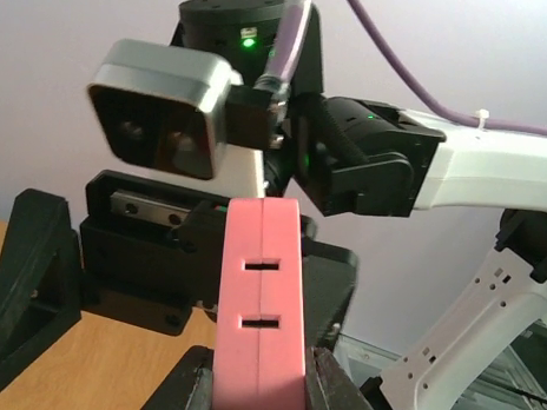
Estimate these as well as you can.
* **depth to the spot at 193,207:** 19.5 centimeters.
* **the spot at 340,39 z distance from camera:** 63.2 centimeters.
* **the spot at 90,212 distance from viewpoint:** 20.3 centimeters.
